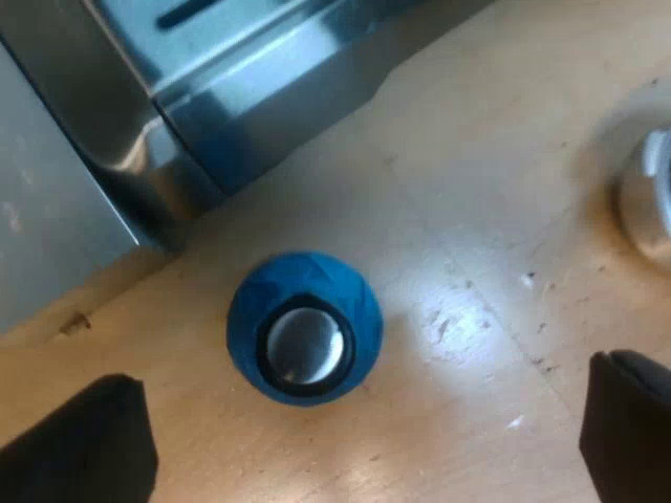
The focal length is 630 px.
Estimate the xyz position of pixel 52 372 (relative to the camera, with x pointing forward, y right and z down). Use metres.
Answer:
(0.207, -0.094, 0.034)

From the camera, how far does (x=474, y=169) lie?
22.1 cm

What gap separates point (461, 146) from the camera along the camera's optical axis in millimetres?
221

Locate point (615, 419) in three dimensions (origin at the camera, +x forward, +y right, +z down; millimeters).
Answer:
(105, 45, 25)

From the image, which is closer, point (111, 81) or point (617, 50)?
point (111, 81)

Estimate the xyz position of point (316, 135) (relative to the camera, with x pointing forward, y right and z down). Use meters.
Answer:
(0.217, -0.010, -0.045)

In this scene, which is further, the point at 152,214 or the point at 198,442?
the point at 198,442

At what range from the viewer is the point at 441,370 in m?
0.217

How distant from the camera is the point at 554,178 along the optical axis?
22.3 cm

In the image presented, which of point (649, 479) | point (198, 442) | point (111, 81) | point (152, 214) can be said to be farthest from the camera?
point (198, 442)

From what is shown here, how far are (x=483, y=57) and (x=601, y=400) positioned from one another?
0.488 feet

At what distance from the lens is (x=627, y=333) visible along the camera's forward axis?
22.2 centimetres

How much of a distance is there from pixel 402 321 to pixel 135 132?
0.105 meters

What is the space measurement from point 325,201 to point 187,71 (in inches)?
2.82

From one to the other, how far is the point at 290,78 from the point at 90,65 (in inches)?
1.96

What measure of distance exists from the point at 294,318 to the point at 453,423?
0.094 meters

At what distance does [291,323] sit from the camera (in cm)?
14.7

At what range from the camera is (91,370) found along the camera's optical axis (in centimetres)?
20.8

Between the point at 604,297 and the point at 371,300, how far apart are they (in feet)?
0.273

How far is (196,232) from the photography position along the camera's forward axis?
213 millimetres

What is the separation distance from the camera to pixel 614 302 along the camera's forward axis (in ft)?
0.730

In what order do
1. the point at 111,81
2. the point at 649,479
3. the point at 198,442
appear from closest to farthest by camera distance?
the point at 649,479
the point at 111,81
the point at 198,442

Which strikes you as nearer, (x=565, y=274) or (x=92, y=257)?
(x=92, y=257)
